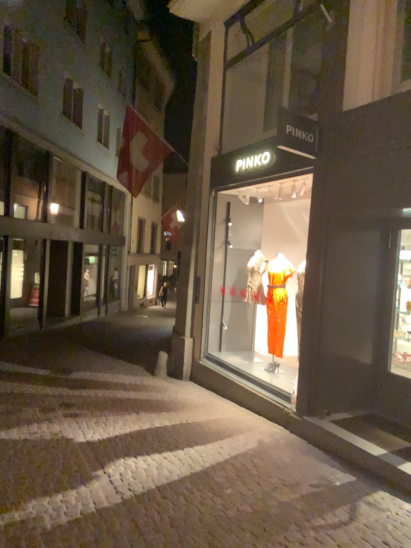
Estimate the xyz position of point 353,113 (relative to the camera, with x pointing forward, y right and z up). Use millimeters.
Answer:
(4668, 1516, 1577)

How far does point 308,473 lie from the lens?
409 cm

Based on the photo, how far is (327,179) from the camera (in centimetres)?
496

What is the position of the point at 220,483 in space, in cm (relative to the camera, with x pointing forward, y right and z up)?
(385, 13, -182)

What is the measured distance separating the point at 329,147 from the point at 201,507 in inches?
146

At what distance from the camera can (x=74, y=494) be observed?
11.9 feet

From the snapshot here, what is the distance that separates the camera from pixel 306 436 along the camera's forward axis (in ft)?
16.2

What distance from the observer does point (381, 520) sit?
3.30 m

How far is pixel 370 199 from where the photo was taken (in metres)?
4.47

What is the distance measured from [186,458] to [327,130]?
12.1 ft

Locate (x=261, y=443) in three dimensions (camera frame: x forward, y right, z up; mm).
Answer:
(4773, 589, -1828)

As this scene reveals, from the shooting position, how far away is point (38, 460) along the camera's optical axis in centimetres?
423

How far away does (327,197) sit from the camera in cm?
497

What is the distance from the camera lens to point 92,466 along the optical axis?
4.13 metres
